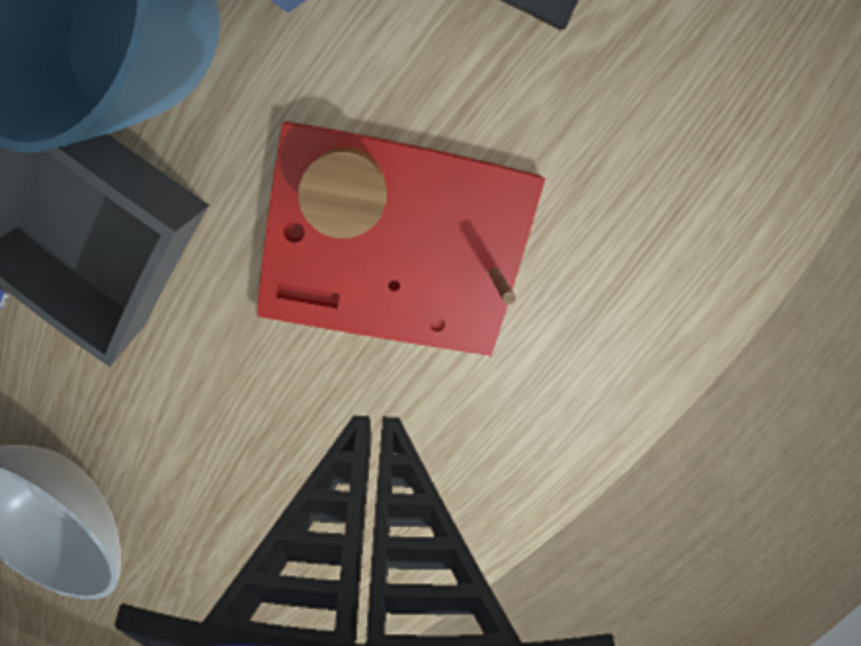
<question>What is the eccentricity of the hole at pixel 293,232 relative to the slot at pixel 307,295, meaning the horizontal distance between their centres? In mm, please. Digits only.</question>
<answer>33</answer>
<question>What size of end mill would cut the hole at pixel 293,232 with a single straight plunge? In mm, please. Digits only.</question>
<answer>10</answer>
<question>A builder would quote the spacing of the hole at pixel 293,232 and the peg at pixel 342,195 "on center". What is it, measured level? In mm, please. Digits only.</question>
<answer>33</answer>
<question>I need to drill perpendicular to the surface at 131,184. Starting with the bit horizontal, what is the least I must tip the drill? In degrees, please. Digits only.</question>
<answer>0</answer>
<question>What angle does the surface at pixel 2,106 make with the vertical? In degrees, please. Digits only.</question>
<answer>0</answer>
